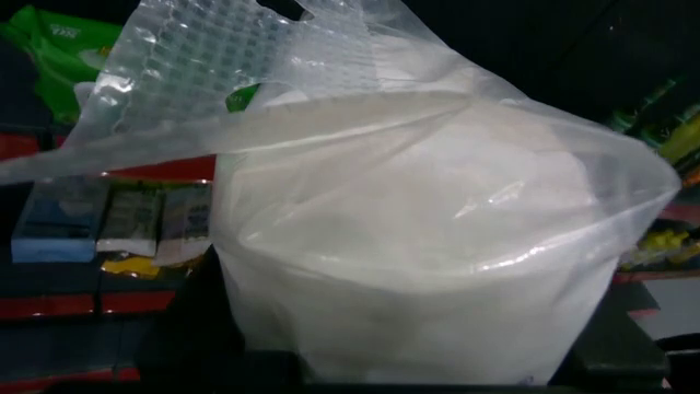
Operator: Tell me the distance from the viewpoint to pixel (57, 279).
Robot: 63.8 cm
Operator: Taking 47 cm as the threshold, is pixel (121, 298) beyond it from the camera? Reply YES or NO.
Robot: YES
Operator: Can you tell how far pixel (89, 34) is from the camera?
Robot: 31.6 cm
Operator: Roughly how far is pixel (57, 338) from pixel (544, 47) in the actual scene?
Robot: 107.2 cm
